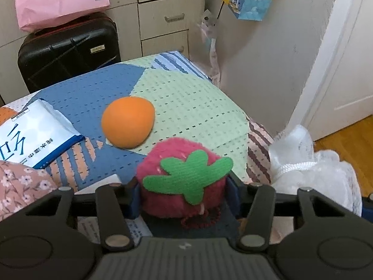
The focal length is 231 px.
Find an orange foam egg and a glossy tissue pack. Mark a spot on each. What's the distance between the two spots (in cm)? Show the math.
Orange foam egg: at (128, 121), depth ~ 17.4 cm
Glossy tissue pack: at (20, 140), depth ~ 17.0 cm
Offset in the image plane ~ 10.7 cm
Depth offset = 17.4 - 17.0 = 0.4 cm
Straight-line distance = sqrt(offset in the image plane**2 + depth offset**2) = sqrt(10.7**2 + 0.4**2) = 10.7 cm
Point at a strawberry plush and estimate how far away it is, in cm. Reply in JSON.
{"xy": [181, 176], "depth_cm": 12.3}
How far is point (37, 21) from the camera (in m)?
0.567
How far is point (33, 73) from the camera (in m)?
0.613
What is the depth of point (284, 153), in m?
0.128
